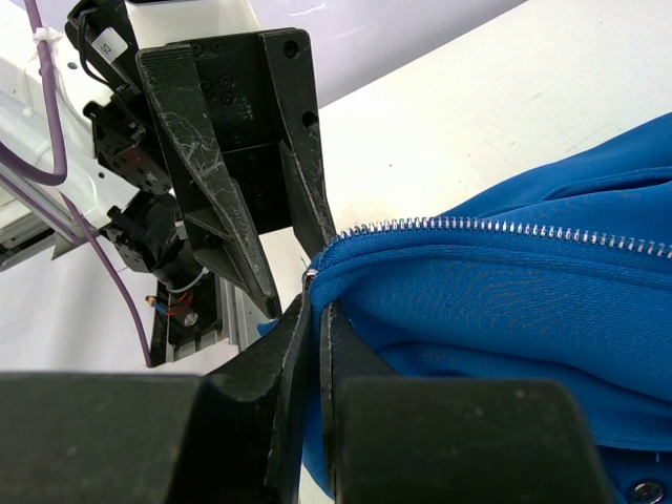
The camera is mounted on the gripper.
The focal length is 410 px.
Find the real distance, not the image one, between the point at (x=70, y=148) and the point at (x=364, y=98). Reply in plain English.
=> The distance separating the point at (x=70, y=148) and the point at (x=364, y=98) is roughly 461 mm.
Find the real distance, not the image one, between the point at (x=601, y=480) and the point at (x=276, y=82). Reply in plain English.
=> The distance separating the point at (x=601, y=480) and the point at (x=276, y=82) is roughly 192 mm.
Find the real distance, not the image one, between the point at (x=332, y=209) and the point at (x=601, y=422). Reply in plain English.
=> The distance separating the point at (x=332, y=209) and the point at (x=601, y=422) is roughly 416 mm.
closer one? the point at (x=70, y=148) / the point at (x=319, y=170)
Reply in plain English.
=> For the point at (x=70, y=148) versus the point at (x=319, y=170), closer to the camera is the point at (x=319, y=170).
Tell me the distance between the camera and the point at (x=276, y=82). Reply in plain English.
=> Relative to the camera, the point at (x=276, y=82) sits at a depth of 188 mm.
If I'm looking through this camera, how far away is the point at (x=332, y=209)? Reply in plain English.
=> Seen from the camera, the point at (x=332, y=209) lies at a depth of 541 mm.
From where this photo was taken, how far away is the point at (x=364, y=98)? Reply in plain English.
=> Judging by eye, the point at (x=364, y=98) is 695 mm from the camera.
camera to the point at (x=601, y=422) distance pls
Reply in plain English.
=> The z-distance from the camera to the point at (x=601, y=422) is 161 mm.
